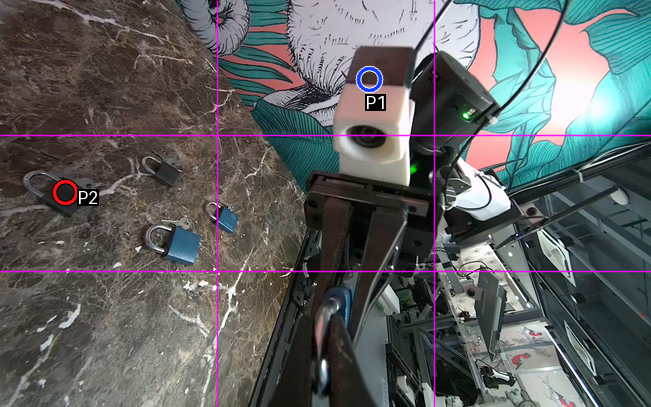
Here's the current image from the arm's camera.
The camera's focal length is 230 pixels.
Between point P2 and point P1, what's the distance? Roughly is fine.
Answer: around 33 cm
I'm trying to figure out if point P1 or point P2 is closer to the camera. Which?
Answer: point P1
